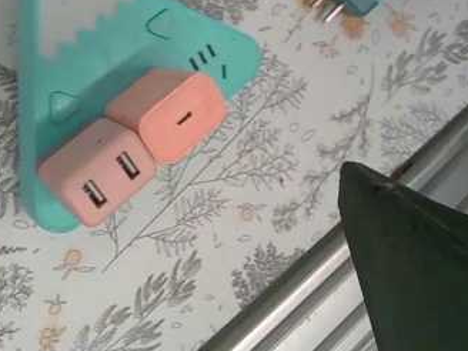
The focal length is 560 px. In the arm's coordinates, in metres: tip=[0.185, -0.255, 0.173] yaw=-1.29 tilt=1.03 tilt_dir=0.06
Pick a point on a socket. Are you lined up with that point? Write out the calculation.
Socket: pixel (123, 30)
Spot straight below the gripper: (95, 170)
Gap right in the image ≈ 0.021 m
Gap up in the image ≈ 0.069 m
Image right, in the arm's axes = (cos(yaw), sin(yaw)) = (cos(-1.29), sin(-1.29)) = (0.277, -0.961)
Image up, in the arm's axes = (-sin(yaw), cos(yaw)) = (0.961, 0.277)
Move = gap right × image right + gap up × image up = 0.021 × (0.277, -0.961) + 0.069 × (0.961, 0.277) = (0.072, -0.001) m
New position = tip + move = (0.185, -0.255) + (0.072, -0.001) = (0.257, -0.256) m
Length of the move = √(0.072² + (-0.001)²) = 0.072 m
Lined up (within 0.02 m)? 0.072 ≥ 0.02, so no
